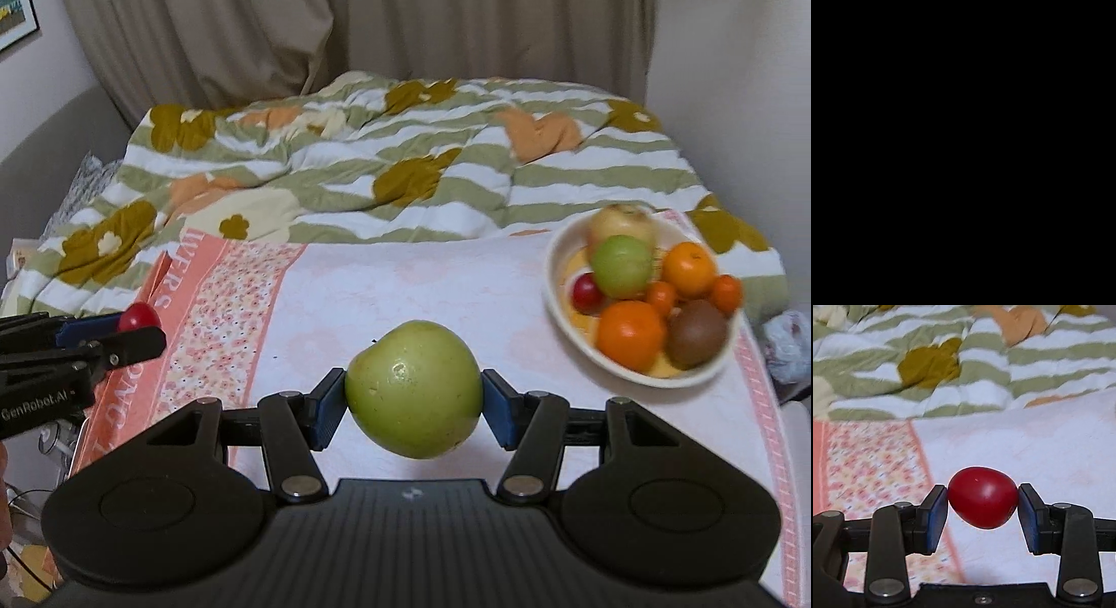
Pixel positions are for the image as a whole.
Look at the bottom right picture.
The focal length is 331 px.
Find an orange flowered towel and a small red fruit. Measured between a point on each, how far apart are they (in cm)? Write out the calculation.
Orange flowered towel: at (816, 463), depth: about 32.5 cm
Small red fruit: at (982, 503), depth: about 14.2 cm
Offset in the image plane: about 18.3 cm
Depth offset = 32.5 - 14.2 = 18.3 cm
Straight-line distance = sqrt(offset in the image plane^2 + depth offset^2) = sqrt(18.3^2 + 18.3^2) = 25.9 cm
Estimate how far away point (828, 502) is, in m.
0.290
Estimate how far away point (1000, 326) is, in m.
0.901
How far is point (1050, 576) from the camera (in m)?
0.265
